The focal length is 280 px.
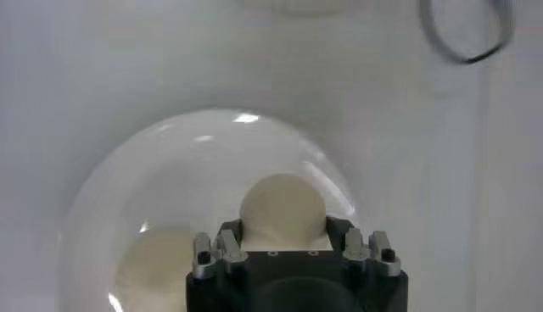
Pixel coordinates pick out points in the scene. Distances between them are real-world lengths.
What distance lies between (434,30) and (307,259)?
15.19 inches

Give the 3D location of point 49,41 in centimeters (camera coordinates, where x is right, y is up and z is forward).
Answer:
(-21.6, 11.5, 26.6)

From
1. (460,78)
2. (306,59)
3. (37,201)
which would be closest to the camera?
(37,201)

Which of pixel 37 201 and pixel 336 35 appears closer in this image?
pixel 37 201

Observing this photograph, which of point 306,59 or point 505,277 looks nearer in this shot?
point 306,59

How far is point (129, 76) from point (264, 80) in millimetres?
143

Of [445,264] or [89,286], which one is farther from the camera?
[445,264]

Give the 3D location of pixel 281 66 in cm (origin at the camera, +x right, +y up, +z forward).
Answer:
(0.9, 11.1, 32.8)

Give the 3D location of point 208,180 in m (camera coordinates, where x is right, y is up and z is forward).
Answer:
(-0.071, -0.020, 0.303)

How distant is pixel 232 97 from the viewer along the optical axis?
31.4 cm

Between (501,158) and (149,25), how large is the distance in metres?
0.52

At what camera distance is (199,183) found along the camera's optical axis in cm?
30.1

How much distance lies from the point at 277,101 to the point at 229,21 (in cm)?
10.3

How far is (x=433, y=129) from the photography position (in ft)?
1.27

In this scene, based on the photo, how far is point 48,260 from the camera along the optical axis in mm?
271

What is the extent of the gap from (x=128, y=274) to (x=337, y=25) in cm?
36.6

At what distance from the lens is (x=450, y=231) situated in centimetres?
40.2

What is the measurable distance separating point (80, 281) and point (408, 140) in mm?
412

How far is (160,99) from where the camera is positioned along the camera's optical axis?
0.965 feet

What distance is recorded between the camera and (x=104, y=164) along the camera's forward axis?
0.857 feet

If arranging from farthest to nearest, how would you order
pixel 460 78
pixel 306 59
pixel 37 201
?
pixel 460 78
pixel 306 59
pixel 37 201

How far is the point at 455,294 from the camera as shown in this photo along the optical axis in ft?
1.34

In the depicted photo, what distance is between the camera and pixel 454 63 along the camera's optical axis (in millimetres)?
395
